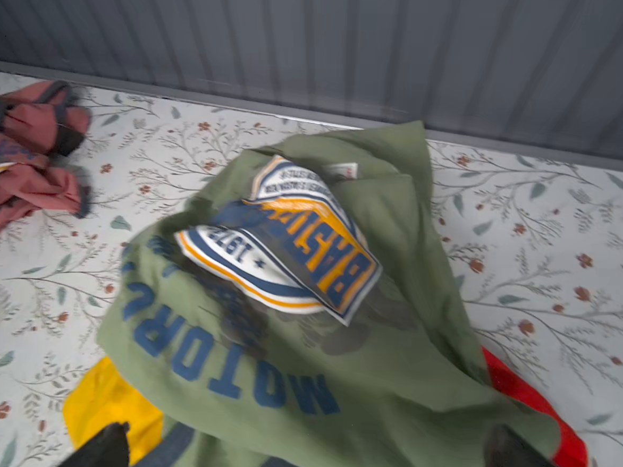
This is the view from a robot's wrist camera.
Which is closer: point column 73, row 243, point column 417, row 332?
Point column 417, row 332.
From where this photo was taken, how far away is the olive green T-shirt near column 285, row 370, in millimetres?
213 millimeters.
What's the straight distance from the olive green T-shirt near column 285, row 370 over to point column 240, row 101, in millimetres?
448 millimeters.
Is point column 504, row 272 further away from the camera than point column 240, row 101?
No.
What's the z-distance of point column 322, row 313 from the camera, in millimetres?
224 millimeters.
